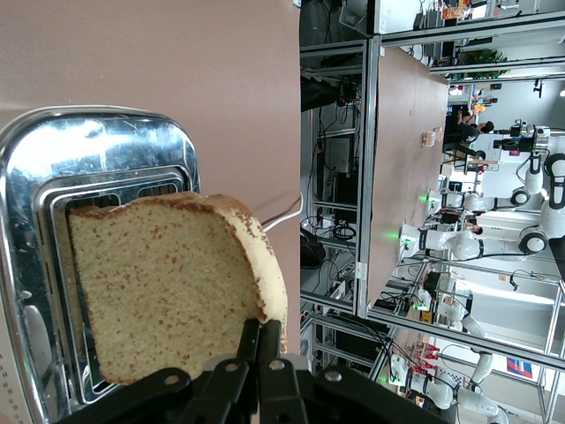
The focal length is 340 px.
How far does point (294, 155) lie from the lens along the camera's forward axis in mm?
807

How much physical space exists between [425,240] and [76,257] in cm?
209.1

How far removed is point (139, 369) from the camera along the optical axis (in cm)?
20.7

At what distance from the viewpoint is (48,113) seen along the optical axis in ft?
0.638

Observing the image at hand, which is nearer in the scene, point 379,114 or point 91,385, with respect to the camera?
point 91,385

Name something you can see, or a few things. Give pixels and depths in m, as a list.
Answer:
- bread [167, 283]: 0.179 m

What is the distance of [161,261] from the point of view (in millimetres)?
178

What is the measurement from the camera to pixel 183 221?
0.165 metres

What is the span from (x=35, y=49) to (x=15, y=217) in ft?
0.802

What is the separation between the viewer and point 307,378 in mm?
116

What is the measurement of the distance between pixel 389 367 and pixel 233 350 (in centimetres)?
245.8

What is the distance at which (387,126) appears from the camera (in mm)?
1510

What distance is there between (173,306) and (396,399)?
0.407 ft

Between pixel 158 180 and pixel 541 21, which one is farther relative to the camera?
pixel 541 21

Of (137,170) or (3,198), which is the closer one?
(3,198)

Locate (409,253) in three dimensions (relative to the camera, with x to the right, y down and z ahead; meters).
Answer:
(0.764, 0.243, 2.091)

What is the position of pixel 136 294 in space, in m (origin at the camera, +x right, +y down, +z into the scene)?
(-0.084, 0.046, 0.193)

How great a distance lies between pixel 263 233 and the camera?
160mm
